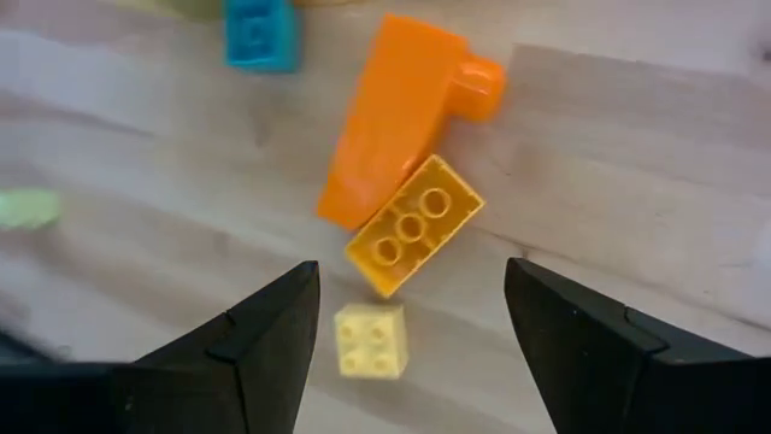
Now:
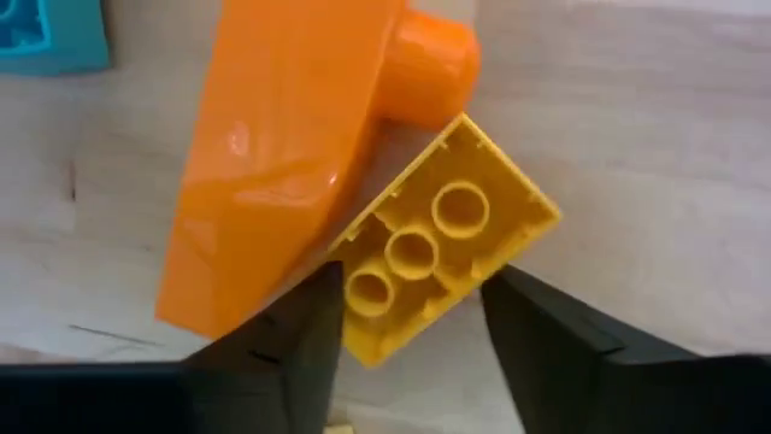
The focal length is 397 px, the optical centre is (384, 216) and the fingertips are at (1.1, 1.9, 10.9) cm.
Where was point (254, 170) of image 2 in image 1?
[365, 160]
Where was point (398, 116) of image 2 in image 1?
[460, 114]
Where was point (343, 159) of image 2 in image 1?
[420, 145]
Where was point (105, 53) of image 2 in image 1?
[295, 63]
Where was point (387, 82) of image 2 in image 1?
[452, 95]
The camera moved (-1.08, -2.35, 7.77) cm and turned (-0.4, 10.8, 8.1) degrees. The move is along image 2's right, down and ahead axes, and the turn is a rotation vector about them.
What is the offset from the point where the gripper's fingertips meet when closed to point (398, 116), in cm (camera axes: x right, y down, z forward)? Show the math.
Match in image 1: (460, 114)
Lens distortion: small, but the parallax is too slight for a reliable depth
Depth ≈ 9.8 cm
Right of the camera = (x - centre x) × depth / focal length = (398 - 384) × 9.8 / 397 = 0.3 cm
Down from the camera = (y - centre y) × depth / focal length = (116 - 216) × 9.8 / 397 = -2.5 cm
Offset = (right, down, depth) - fingertips = (0.3, -2.5, 9.8) - (1.1, 1.9, 10.9) = (-0.8, -4.4, -1.1) cm
If I closed now, would that point be between the fingertips? no
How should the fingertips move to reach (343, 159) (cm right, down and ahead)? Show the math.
Match in image 1: (420, 145)
Lens distortion: small, but the parallax is too slight for a reliable depth
Depth ≈ 8.9 cm
Right of the camera = (x - centre x) × depth / focal length = (343 - 384) × 8.9 / 397 = -0.9 cm
Down from the camera = (y - centre y) × depth / focal length = (159 - 216) × 8.9 / 397 = -1.3 cm
Offset = (right, down, depth) - fingertips = (-0.9, -1.3, 8.9) - (1.1, 1.9, 10.9) = (-2.0, -3.2, -2.0) cm
If I closed now, would that point be between the fingertips? no
